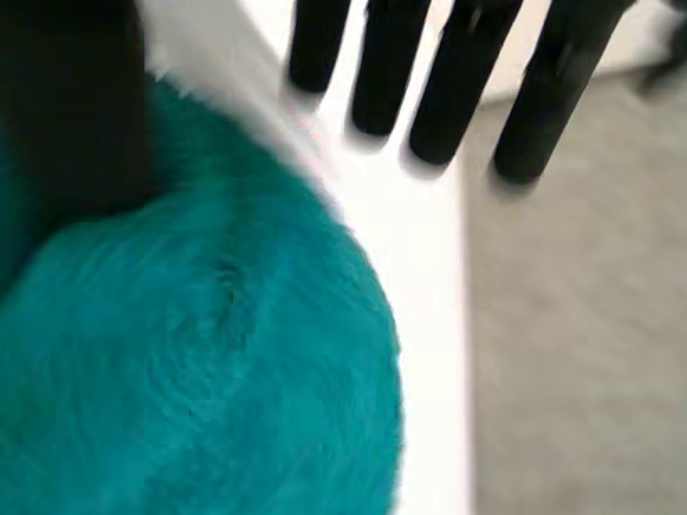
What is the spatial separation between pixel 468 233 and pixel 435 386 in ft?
1.039

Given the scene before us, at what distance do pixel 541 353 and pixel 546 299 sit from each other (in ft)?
0.243

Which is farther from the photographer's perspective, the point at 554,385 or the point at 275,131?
the point at 554,385

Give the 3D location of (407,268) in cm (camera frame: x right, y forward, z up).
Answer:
(6.2, 53.8, -1.0)

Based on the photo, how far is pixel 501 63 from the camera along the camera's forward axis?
0.836 metres

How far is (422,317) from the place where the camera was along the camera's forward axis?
56.2 centimetres

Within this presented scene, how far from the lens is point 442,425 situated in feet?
1.904

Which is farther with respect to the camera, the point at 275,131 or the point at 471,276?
the point at 471,276

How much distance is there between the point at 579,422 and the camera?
654 mm

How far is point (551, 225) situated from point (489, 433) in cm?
29.7

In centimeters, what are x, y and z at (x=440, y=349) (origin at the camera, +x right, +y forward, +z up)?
(10.7, 61.6, -10.1)

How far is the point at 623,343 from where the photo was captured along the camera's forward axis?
2.202 feet

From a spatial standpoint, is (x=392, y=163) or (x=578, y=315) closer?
(x=392, y=163)

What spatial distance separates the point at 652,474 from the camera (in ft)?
1.977

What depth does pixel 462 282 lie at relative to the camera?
77.4cm

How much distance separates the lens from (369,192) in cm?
47.0

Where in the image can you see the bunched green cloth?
(157, 439)

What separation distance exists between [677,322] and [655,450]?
0.150m
